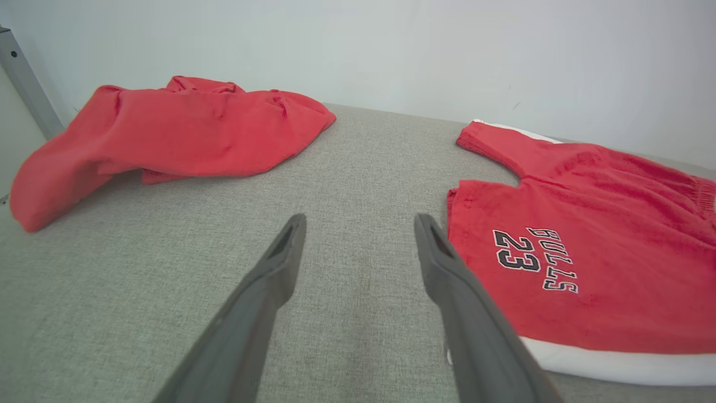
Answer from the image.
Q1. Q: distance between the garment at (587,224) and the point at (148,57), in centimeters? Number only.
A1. 76.6

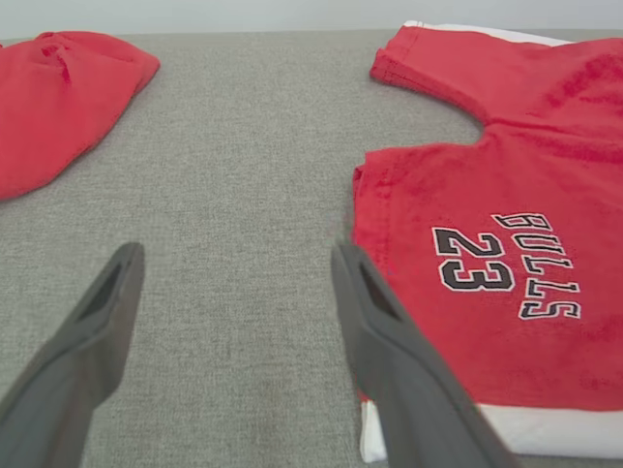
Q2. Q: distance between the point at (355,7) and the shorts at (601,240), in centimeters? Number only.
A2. 42.9

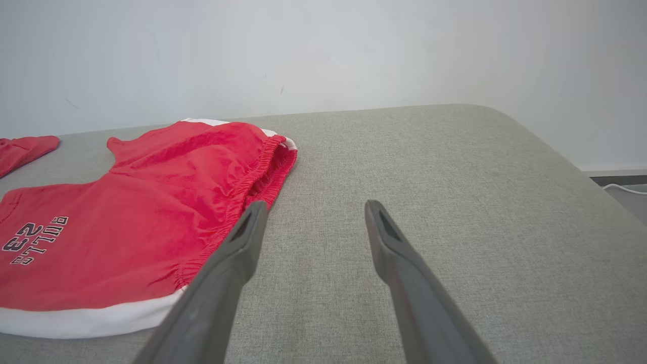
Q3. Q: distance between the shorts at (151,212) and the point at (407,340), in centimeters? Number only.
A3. 26.0

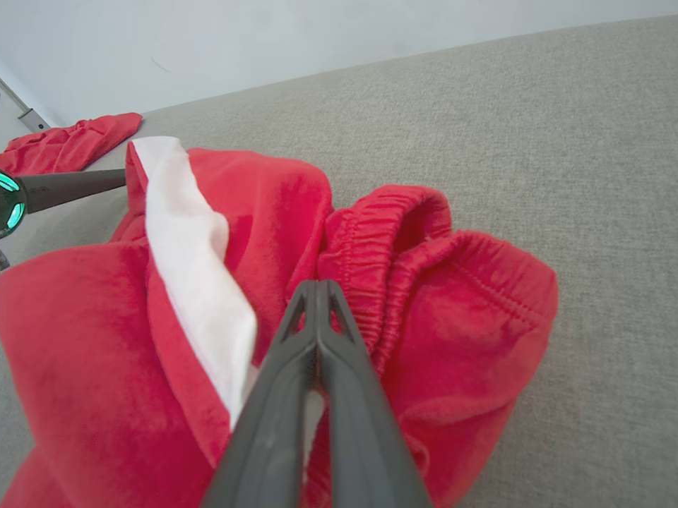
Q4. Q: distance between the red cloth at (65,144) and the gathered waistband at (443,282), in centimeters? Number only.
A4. 46.3

